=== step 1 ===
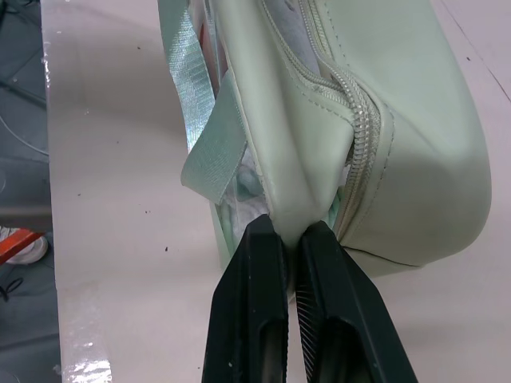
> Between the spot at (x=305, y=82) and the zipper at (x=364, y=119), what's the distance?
20 mm
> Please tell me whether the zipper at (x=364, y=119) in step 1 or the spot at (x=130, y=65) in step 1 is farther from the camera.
the spot at (x=130, y=65) in step 1
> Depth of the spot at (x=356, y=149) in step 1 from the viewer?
86 mm
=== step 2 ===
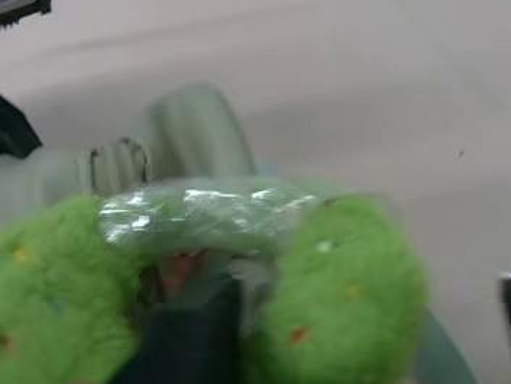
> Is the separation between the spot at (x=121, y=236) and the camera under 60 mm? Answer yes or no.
no
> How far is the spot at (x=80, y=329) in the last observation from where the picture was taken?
98 mm
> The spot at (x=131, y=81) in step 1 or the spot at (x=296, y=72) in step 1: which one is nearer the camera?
the spot at (x=296, y=72) in step 1
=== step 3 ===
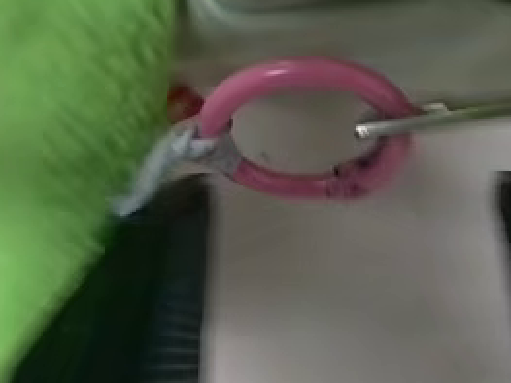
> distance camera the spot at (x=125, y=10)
82 mm
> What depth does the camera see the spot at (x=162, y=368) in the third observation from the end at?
187 mm
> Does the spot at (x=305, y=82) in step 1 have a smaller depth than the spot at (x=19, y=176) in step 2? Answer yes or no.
yes
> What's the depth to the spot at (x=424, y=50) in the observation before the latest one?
384 mm
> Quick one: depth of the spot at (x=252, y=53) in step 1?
80 mm
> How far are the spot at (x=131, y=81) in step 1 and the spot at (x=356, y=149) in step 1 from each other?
229 mm
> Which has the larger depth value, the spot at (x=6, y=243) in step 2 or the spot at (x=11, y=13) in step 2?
the spot at (x=11, y=13) in step 2
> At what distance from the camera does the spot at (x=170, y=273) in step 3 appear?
75 mm
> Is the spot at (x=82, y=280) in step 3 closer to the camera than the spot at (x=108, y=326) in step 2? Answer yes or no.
yes
